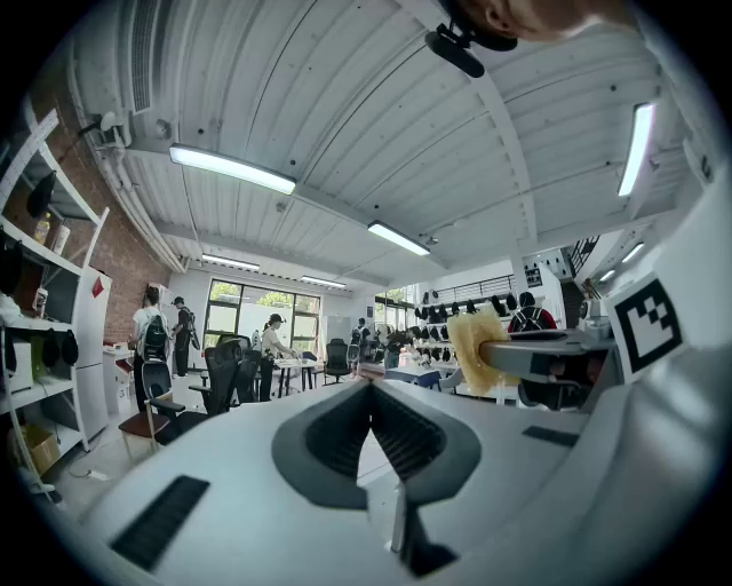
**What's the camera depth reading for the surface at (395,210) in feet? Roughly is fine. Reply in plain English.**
It's roughly 7 ft from the lens.

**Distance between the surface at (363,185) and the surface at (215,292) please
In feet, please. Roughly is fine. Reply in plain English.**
Looks like 16 ft.

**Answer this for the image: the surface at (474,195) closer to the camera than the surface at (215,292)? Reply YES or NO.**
YES

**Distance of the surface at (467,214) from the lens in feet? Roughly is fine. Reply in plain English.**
Estimated at 7 ft.

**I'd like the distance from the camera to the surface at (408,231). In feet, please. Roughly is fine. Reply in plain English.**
Looks like 9 ft.

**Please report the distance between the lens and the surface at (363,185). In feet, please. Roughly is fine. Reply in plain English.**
About 6 ft.

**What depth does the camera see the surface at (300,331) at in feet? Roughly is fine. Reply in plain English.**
I'd say 17 ft.

